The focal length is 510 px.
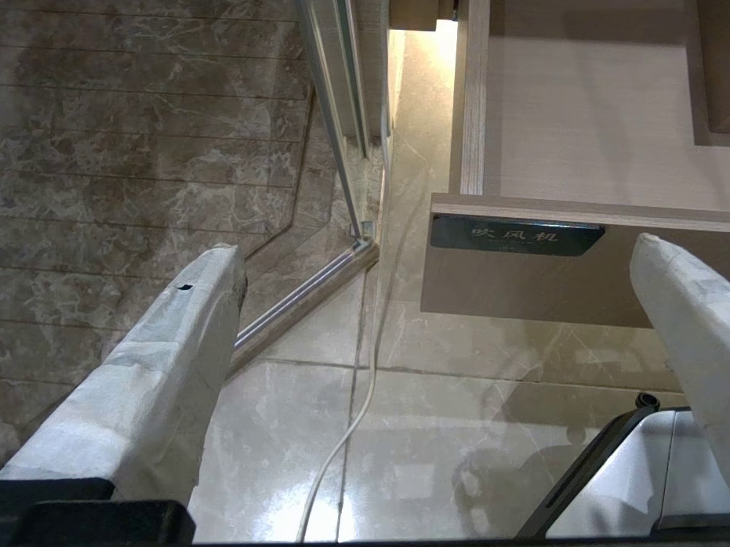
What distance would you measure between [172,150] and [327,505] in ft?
1.841

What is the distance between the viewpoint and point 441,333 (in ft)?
2.291

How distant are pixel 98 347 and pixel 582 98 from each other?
66.6cm

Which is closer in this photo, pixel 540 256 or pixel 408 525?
pixel 540 256

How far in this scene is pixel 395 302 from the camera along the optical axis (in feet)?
2.351

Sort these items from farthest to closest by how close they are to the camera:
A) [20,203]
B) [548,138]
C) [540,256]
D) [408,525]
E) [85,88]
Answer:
[85,88]
[20,203]
[408,525]
[548,138]
[540,256]

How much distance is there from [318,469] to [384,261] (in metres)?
0.295

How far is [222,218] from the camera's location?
2.473 feet

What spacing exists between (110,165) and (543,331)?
2.235 ft

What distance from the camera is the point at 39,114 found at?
2.714 ft

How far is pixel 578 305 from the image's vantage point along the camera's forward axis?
0.407 metres

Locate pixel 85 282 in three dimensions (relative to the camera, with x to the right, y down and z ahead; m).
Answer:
(-0.390, 0.013, 0.727)

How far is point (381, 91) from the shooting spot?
25.49 inches

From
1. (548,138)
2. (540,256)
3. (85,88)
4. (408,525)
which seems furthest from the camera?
(85,88)

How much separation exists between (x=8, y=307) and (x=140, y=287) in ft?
0.601

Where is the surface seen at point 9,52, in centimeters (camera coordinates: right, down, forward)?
(-58.4, -36.3, 87.4)

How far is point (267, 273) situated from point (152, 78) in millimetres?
398

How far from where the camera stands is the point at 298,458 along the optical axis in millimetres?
658

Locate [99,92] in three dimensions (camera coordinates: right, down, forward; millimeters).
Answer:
(-425, -289, 838)

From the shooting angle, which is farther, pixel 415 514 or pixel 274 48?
pixel 274 48

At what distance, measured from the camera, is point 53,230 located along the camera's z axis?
75.6 centimetres

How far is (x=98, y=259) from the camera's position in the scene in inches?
29.02

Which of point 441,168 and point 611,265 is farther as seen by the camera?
point 441,168
